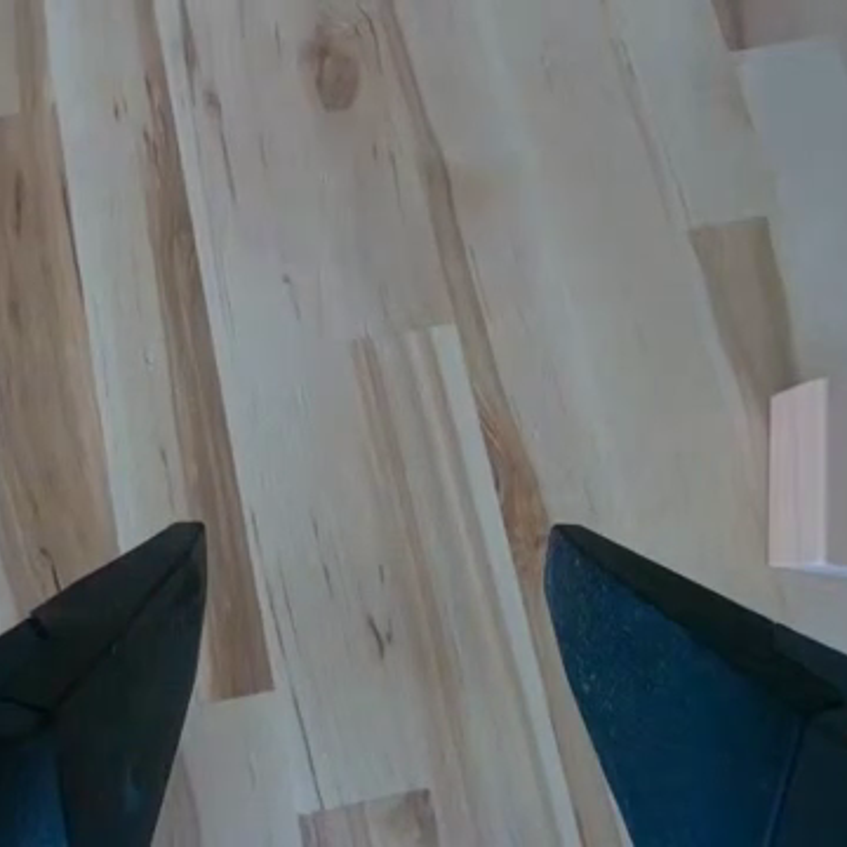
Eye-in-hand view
Query: What is the distance between the camera and the pale block at 836,478?
Result: 23.3 centimetres
Query: L/R offset to the pale block at 836,478 from the tips?
Result: Right: 14.8 centimetres
